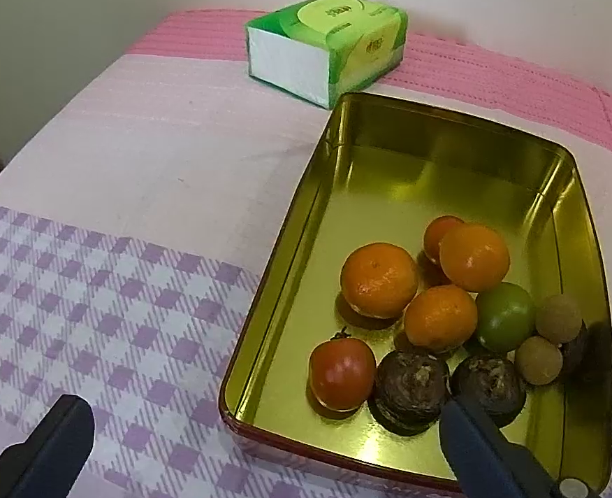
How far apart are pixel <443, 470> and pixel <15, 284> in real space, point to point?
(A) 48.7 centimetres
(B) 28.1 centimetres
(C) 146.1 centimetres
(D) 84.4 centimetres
(B) 28.1 centimetres
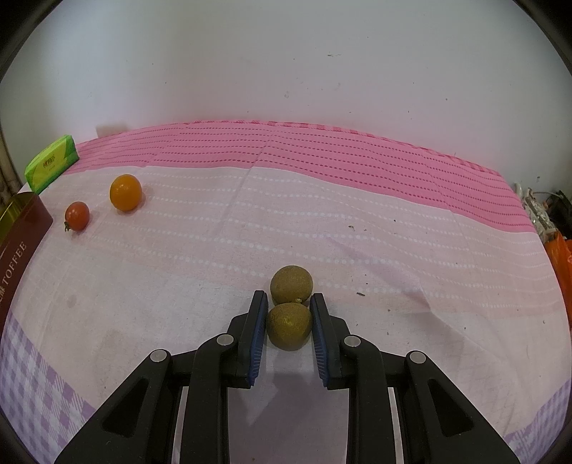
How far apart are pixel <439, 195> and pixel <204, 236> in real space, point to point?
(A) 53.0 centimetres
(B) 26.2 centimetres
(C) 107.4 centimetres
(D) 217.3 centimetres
(B) 26.2 centimetres
